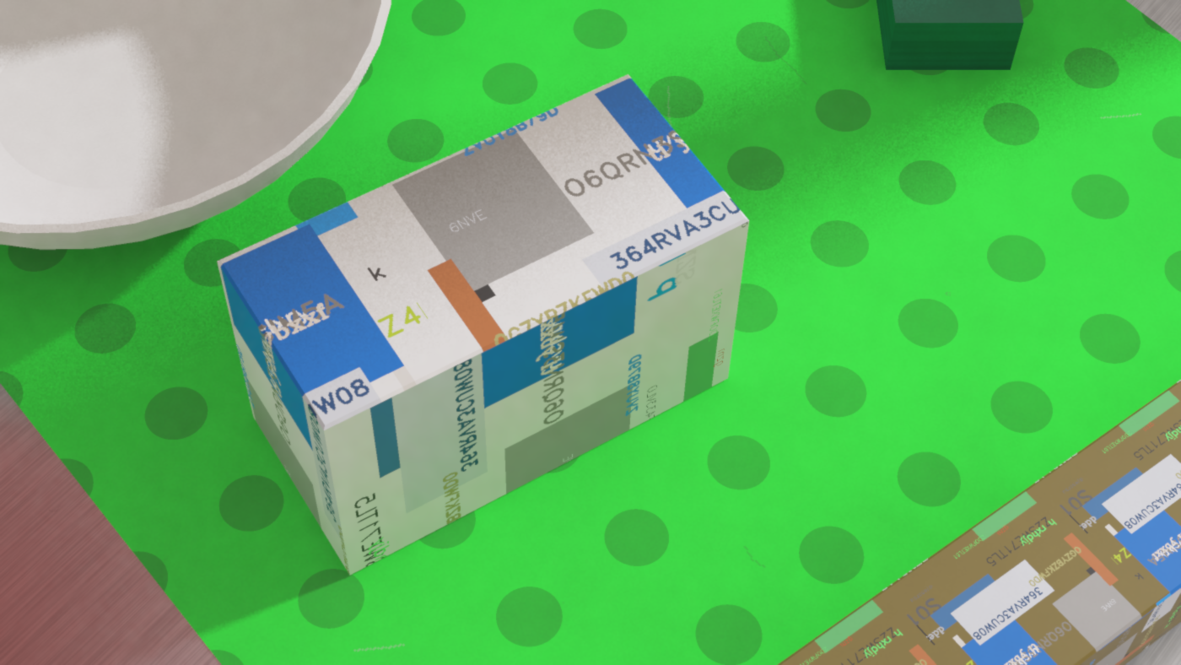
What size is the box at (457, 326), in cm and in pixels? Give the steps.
True size: about 14.7 cm
Endpoints: (262, 429), (722, 189)
Size in pixels = sqrt((722 - 262)^2 + (429 - 189)^2) = 519 px
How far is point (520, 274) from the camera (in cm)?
51.3
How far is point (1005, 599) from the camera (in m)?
0.508
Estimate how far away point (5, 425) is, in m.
0.576
